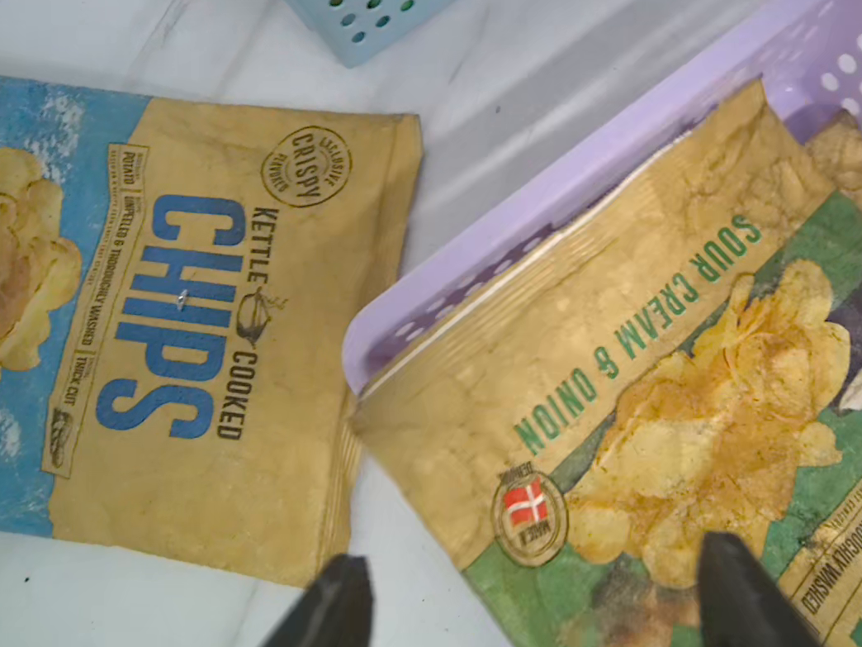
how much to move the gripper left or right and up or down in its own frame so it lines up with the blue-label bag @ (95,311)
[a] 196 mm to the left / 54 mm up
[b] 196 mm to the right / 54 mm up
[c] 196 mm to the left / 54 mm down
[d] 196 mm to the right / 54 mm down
[c] 196 mm to the left / 54 mm down
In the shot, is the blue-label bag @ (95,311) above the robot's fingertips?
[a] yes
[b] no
[a] yes
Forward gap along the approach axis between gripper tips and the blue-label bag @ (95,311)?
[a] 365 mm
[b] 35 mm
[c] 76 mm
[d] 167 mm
[d] 167 mm
